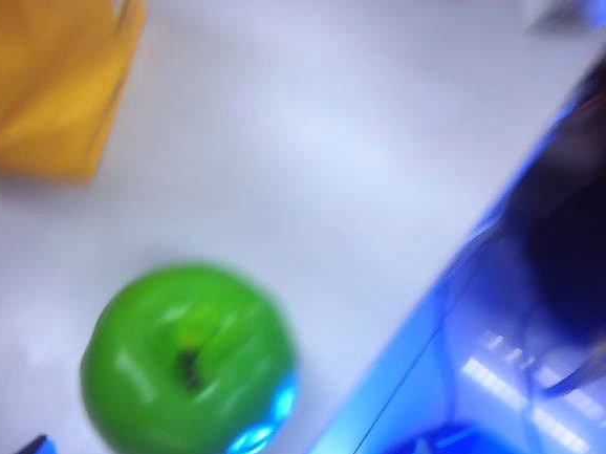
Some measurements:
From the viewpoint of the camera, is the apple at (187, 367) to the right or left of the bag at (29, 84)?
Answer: right
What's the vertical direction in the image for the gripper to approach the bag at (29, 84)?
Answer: up
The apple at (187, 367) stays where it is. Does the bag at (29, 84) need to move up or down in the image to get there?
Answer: down
